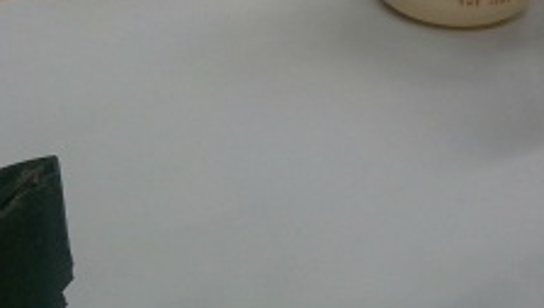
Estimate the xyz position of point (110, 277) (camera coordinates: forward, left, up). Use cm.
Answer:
(19.7, 6.0, -4.6)

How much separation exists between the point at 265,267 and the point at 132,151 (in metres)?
0.091

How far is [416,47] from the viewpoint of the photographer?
12.03 inches

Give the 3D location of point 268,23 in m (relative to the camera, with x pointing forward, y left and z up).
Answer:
(0.330, 0.002, 0.082)

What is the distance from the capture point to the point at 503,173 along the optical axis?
230 mm

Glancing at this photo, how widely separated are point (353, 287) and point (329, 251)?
1.8 cm

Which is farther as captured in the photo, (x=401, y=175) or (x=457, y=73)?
(x=457, y=73)

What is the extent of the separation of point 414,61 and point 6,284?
0.262m

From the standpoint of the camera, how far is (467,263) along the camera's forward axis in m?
0.197

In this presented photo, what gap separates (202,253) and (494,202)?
0.122 metres

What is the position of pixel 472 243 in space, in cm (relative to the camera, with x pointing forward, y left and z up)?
(20.4, -7.8, -3.5)

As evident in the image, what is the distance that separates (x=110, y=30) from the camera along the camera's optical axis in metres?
0.329

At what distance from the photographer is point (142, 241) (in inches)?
8.21

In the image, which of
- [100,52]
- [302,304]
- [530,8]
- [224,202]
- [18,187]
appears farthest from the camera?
[530,8]

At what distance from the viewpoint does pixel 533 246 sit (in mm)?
202

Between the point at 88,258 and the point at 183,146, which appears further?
the point at 183,146

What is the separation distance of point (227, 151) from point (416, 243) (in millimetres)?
95

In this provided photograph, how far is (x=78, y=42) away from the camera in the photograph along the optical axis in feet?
1.051

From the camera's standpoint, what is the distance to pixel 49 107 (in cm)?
27.2

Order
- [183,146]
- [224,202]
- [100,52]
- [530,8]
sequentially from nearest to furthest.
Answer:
[224,202] → [183,146] → [100,52] → [530,8]

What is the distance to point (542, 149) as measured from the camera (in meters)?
0.241

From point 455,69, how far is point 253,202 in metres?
0.144

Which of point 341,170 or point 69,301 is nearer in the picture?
point 69,301
